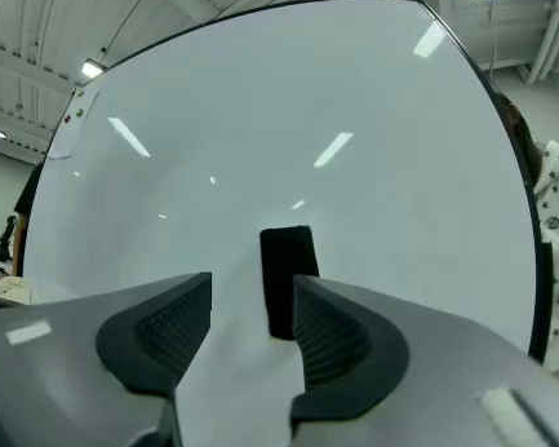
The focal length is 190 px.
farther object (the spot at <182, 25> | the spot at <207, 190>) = spot at <182, 25>
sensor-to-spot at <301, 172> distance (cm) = 22.5
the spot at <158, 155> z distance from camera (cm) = 25.8
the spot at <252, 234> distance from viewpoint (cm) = 22.7
